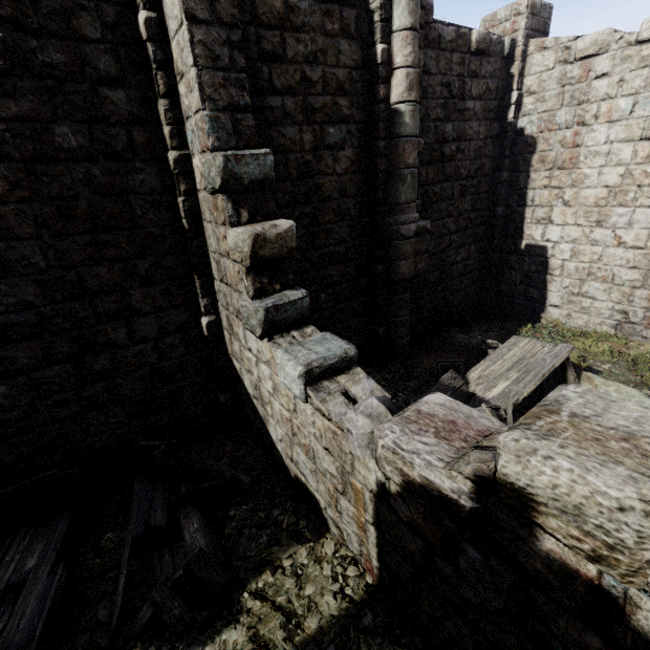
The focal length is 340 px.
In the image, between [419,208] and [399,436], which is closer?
[399,436]

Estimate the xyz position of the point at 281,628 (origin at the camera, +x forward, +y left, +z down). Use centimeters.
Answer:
(348, 45, 315)

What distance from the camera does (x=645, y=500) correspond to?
4.60 ft

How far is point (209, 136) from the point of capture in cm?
441

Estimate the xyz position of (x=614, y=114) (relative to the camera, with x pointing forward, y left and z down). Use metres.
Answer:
(7.86, -6.77, -4.91)

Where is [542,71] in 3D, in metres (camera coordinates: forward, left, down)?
(8.79, -5.68, -6.61)

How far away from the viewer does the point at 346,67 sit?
6.59 m

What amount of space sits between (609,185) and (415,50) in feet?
18.9

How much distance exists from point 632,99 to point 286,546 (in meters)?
11.3

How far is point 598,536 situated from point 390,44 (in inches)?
327

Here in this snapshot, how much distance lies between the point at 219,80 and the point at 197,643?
6.53m

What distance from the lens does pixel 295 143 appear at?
21.0ft

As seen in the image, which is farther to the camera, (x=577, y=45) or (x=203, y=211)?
(x=577, y=45)

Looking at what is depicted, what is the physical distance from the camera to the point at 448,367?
25.7 ft

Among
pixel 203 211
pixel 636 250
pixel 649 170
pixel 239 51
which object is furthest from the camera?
pixel 636 250

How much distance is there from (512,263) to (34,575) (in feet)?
41.3

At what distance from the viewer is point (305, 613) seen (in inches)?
141

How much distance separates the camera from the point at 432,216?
9.11m

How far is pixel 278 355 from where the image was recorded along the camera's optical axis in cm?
411

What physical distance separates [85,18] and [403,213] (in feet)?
20.0

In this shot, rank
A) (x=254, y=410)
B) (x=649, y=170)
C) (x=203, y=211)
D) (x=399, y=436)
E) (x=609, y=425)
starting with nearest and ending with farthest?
(x=609, y=425), (x=399, y=436), (x=203, y=211), (x=254, y=410), (x=649, y=170)

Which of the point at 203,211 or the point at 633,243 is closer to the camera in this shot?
the point at 203,211

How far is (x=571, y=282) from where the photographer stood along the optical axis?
31.2 feet
